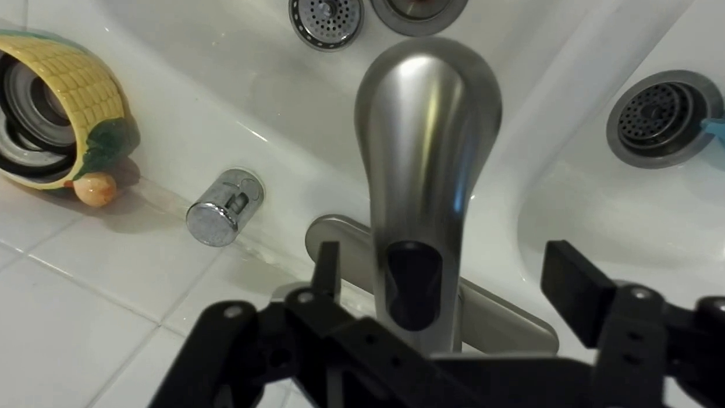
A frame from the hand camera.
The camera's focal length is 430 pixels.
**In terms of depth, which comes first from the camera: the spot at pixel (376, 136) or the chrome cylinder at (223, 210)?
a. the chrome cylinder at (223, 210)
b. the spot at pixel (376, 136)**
b

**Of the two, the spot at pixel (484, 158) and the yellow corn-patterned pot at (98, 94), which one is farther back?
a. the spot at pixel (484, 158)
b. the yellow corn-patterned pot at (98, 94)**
b

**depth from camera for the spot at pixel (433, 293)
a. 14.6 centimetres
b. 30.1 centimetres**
a

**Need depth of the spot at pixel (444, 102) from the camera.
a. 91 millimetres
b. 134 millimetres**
b

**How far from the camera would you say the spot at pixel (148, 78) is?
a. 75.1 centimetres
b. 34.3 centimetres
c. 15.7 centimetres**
b

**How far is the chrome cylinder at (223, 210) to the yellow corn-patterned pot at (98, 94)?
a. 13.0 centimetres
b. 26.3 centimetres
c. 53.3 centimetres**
a

